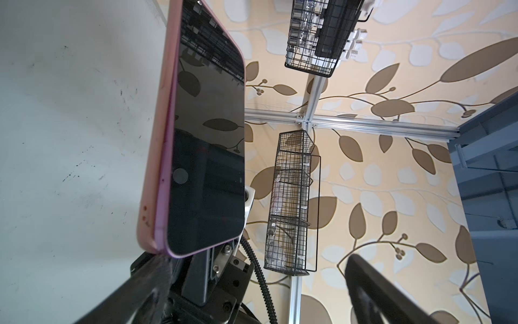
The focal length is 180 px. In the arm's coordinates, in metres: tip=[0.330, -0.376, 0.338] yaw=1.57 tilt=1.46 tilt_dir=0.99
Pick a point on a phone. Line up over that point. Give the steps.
Phone: at (191, 217)
Going straight down, the gripper lands at: (197, 254)
Error right in the image ~ 0.015 m (measured in the arm's xy plane; from this camera angle, the point appears left of the landing spot)
Error up in the image ~ 0.012 m
Image right, in the arm's axes = (cos(yaw), sin(yaw)) = (cos(1.57), sin(1.57)) = (0.001, 1.000)
Image up, in the arm's axes = (-sin(yaw), cos(yaw)) = (-1.000, 0.001)
Move = error right * image right + error up * image up = 0.015 * (0.001, 1.000) + 0.012 * (-1.000, 0.001) = (-0.012, 0.015) m
Goal = tip + move = (0.330, -0.376) + (-0.012, 0.015) = (0.318, -0.361) m
Length of the move = sqrt((-0.012)**2 + 0.015**2) = 0.019 m
Lined up before the move (within 0.02 m)? 0.019 < 0.02, so yes
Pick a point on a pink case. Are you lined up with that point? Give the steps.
Pink case: at (162, 198)
Going straight down, the gripper lands at: (197, 254)
Error right in the image ~ 0.019 m (measured in the arm's xy plane; from this camera angle, the point appears left of the landing spot)
Error up in the image ~ 0.026 m
Image right, in the arm's axes = (cos(yaw), sin(yaw)) = (cos(1.57), sin(1.57)) = (0.001, 1.000)
Image up, in the arm's axes = (-sin(yaw), cos(yaw)) = (-1.000, 0.001)
Move = error right * image right + error up * image up = 0.019 * (0.001, 1.000) + 0.026 * (-1.000, 0.001) = (-0.026, 0.019) m
Goal = tip + move = (0.330, -0.376) + (-0.026, 0.019) = (0.304, -0.357) m
Length of the move = sqrt((-0.026)**2 + 0.019**2) = 0.032 m
Lined up (within 0.02 m)? 0.032 >= 0.02, so no
